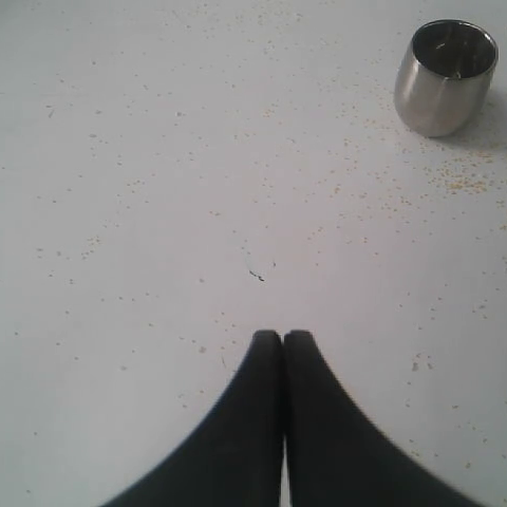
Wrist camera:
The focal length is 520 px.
Input: The small steel cup at x=443, y=81 less wide than 3 cm?
Output: Nope
